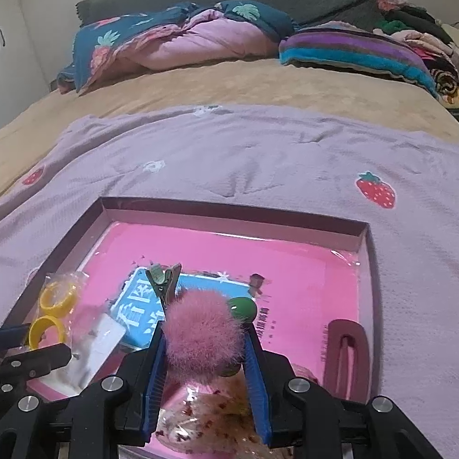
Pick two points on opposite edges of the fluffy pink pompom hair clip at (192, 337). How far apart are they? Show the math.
Real span: about 2.9 cm
Endpoints: (165, 342), (242, 329)
Span in the image = sqrt((242 - 165)^2 + (342 - 329)^2) = 78 px
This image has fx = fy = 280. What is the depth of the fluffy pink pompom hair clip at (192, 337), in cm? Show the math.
Distance = focal length * real span / span in the image = 280 * 2.9 / 78 = 10.4 cm
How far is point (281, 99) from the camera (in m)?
0.552
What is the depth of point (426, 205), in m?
0.270
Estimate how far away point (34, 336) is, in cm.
19.5
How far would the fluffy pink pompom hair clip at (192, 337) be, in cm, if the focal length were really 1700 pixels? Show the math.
Distance = focal length * real span / span in the image = 1700 * 2.9 / 78 = 63.2 cm
